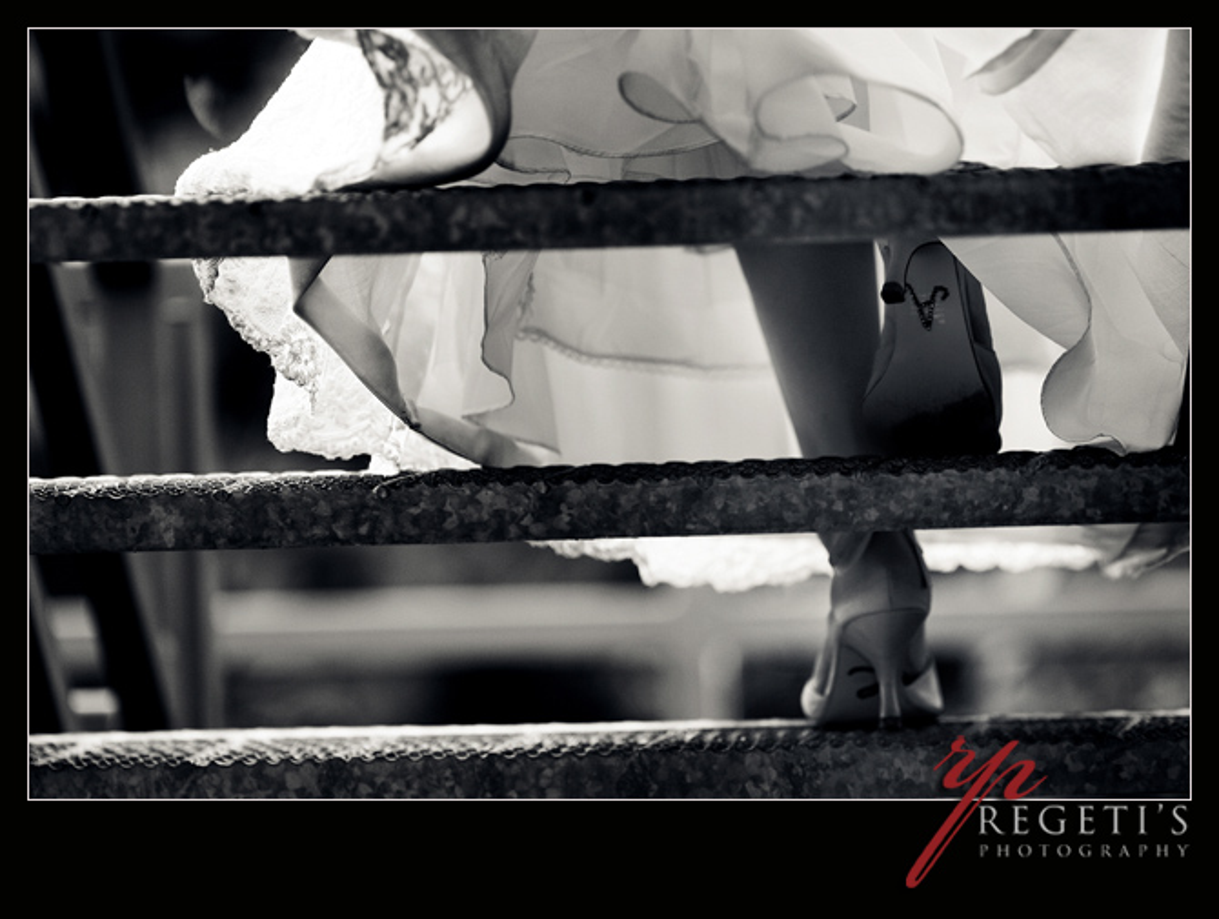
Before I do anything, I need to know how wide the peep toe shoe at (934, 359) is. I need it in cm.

7.8 centimetres

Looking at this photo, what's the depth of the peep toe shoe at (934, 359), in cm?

118.7 centimetres

